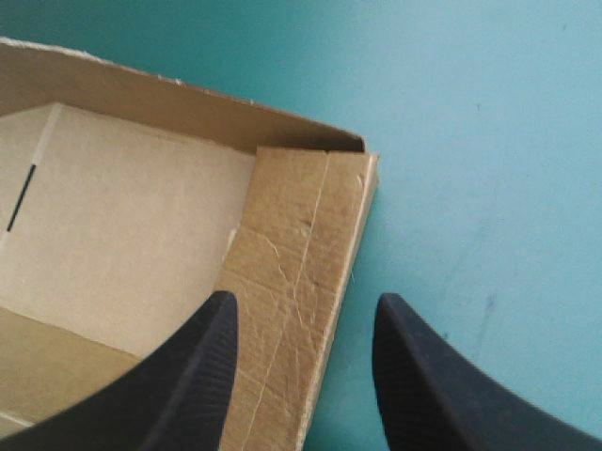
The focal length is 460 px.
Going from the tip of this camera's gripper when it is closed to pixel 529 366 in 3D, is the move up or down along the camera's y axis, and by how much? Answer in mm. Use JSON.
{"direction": "down", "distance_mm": 77}

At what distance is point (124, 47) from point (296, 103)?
0.162m

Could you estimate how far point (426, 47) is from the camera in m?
0.367

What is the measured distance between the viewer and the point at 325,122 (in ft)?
1.202

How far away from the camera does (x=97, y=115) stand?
38.3 cm

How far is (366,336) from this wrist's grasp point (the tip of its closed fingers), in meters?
0.223

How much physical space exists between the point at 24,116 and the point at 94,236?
12.3 centimetres

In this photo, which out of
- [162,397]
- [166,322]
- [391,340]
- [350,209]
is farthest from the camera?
[166,322]

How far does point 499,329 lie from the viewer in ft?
1.048

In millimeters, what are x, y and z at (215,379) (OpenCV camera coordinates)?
(-18, 37, 98)

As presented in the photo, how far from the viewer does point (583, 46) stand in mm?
349

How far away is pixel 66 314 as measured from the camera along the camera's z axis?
13.96 inches

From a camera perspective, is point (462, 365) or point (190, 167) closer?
point (462, 365)

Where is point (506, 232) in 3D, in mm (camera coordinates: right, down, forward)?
(146, 20, 331)

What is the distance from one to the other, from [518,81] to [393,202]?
13.1 centimetres

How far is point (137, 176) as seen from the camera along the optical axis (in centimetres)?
36.9

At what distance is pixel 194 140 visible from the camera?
36.9 cm

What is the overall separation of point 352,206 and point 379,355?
0.443 feet

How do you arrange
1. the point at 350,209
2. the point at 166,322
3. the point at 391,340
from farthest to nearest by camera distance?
the point at 166,322 > the point at 350,209 > the point at 391,340

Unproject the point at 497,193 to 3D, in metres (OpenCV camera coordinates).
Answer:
(0.142, -0.008, 0.337)

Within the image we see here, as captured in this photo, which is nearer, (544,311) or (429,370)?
(429,370)

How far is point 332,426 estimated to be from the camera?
32.4 centimetres

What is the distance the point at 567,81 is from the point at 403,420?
335 mm

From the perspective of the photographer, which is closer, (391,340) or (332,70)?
(391,340)

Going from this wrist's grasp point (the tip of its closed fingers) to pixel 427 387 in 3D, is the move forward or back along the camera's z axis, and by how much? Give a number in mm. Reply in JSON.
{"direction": "back", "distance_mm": 44}

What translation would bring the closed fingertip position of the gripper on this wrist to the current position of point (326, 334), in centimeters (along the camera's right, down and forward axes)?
(1.2, 3.3, 10.9)
